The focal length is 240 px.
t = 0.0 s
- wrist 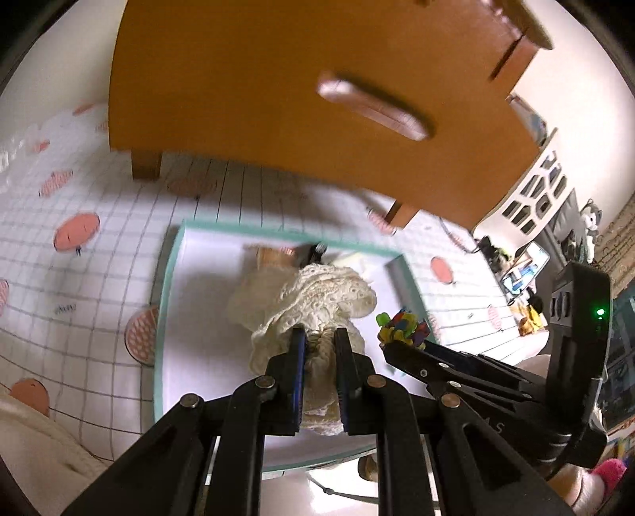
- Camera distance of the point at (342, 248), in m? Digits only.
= 0.303
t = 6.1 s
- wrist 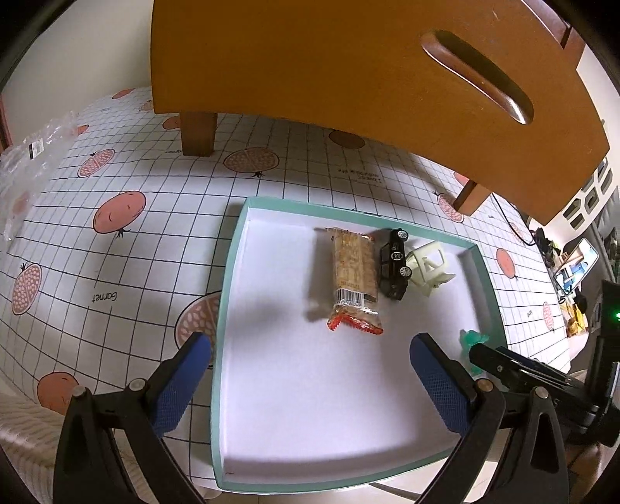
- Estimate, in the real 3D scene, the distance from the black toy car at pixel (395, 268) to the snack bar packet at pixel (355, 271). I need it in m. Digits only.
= 0.041
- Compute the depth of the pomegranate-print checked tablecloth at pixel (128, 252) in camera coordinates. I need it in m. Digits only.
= 0.177
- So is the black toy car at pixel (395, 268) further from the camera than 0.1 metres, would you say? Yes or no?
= Yes.
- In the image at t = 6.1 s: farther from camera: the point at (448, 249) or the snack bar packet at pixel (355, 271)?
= point at (448, 249)
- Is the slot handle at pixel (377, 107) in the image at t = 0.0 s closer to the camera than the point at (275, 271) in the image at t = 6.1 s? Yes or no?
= Yes.
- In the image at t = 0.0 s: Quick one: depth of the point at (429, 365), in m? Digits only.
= 0.140
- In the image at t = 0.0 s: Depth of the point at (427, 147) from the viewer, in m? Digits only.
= 0.158
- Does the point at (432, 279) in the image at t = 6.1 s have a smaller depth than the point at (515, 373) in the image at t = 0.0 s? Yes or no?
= No.
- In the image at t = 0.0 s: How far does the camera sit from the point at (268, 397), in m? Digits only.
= 0.072
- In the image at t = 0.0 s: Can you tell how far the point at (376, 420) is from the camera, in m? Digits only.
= 0.065
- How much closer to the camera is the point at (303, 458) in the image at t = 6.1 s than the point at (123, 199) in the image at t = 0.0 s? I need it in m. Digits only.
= 0.098
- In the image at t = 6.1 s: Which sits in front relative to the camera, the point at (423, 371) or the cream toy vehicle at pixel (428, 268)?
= point at (423, 371)
